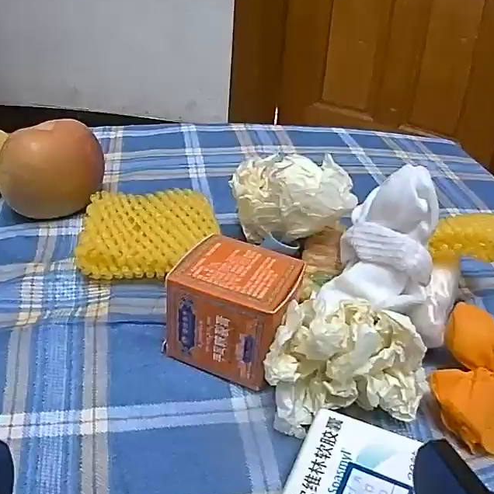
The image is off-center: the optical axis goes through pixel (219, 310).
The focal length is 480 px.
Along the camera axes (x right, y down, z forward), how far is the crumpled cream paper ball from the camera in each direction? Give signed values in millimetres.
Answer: 48, 21, 172
